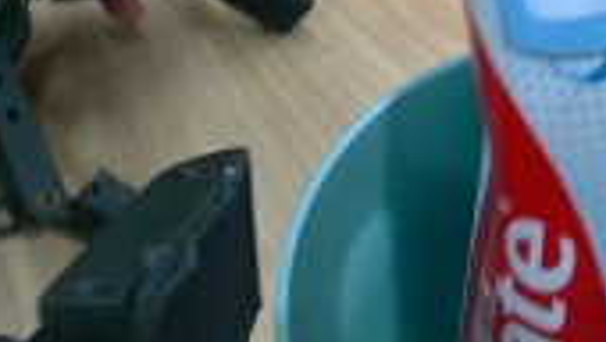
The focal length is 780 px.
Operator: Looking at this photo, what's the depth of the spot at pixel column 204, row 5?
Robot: 307 millimeters
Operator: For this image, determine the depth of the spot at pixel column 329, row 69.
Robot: 271 millimeters
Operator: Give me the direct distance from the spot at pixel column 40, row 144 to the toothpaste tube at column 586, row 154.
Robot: 159 millimeters
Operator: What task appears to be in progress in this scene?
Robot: A red and white toothpaste package appears to be being placed into or removed from a teal container.
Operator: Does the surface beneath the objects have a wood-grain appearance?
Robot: Yes, it does.
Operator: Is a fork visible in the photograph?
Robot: No, it is not.
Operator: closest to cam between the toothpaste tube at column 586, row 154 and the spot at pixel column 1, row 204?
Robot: the toothpaste tube at column 586, row 154
